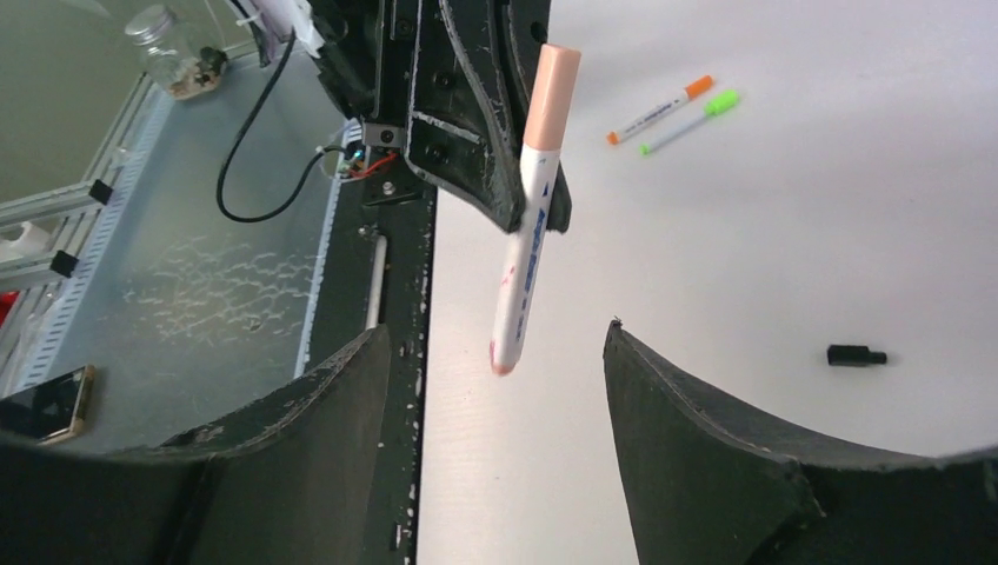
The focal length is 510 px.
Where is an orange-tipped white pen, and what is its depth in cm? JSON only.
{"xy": [698, 87], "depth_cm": 51.1}
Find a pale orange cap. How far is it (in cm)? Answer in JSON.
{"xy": [559, 59], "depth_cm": 15.0}
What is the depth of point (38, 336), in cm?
60.8
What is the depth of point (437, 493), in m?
0.387
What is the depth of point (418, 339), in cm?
45.9
